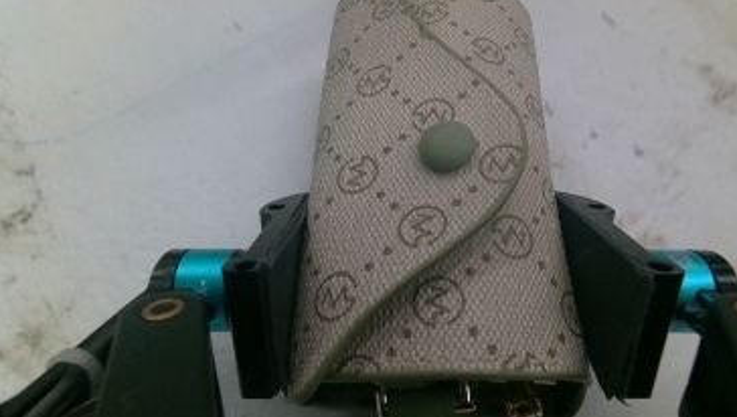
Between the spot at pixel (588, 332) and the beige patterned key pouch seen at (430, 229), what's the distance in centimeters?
3.5 cm

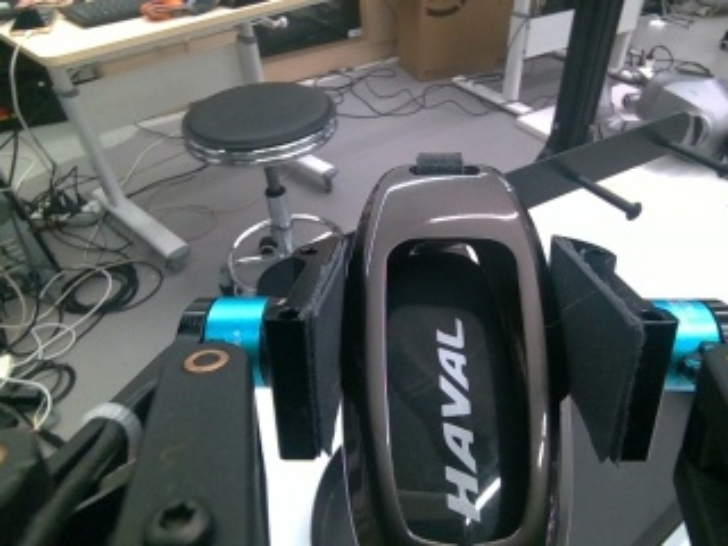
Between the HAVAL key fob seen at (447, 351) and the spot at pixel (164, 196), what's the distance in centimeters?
185.2 cm

